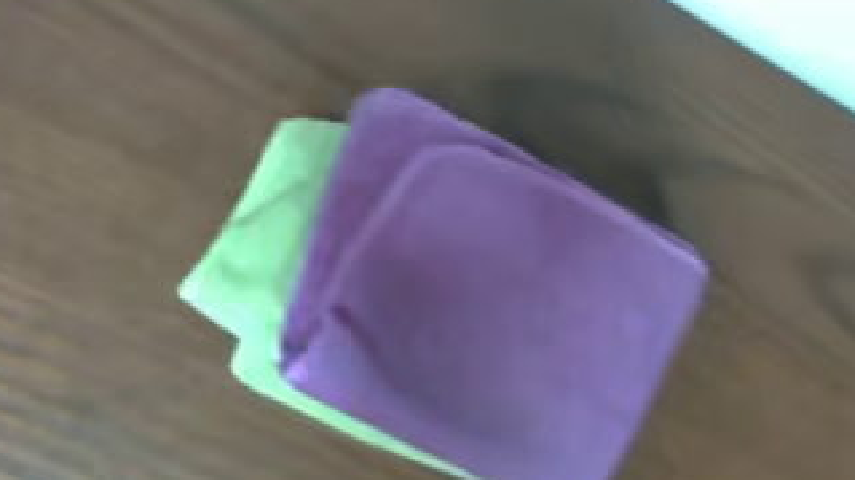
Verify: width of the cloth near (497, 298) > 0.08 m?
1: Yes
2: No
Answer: 1
